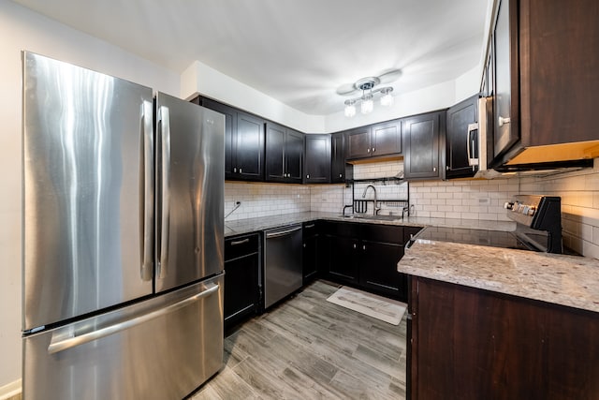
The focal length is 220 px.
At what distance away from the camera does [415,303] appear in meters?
0.88

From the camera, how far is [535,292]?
66 cm

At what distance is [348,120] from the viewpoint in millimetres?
3264

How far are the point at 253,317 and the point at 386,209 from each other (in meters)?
2.23

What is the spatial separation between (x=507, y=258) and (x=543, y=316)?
1.23ft

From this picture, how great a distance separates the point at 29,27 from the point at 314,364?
3.09 metres

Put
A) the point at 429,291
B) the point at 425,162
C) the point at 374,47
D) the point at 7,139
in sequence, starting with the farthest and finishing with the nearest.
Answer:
the point at 425,162, the point at 374,47, the point at 7,139, the point at 429,291

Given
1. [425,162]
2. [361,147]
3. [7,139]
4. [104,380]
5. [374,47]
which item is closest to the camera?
[104,380]

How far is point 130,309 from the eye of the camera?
1.13 meters

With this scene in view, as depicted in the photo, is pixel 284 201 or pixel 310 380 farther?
pixel 284 201

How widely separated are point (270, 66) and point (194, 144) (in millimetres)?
1318

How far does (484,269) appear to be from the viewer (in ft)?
2.74

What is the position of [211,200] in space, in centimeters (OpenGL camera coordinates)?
(-60, -1, -148)

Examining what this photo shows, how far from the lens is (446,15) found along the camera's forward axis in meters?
1.54

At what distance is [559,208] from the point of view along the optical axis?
3.33 ft

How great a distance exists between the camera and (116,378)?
1.09 meters

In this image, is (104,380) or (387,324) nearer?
(104,380)

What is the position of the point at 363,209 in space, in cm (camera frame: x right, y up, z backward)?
(98, -14, -331)

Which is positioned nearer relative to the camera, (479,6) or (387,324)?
(479,6)

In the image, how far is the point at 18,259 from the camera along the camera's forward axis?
1.40 m

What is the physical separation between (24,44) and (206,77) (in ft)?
3.78

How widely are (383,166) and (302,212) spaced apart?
1481 mm

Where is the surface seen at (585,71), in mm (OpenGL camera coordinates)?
(828, 371, -624)
